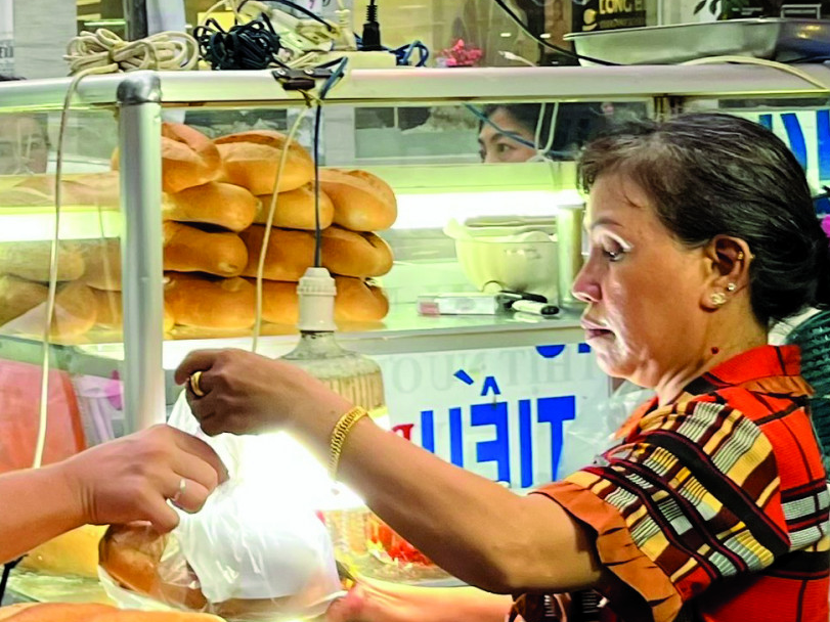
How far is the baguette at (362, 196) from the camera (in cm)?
332.2
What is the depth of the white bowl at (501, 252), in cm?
362.9
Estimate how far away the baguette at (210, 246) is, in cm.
315.8
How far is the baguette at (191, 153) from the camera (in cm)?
314.6
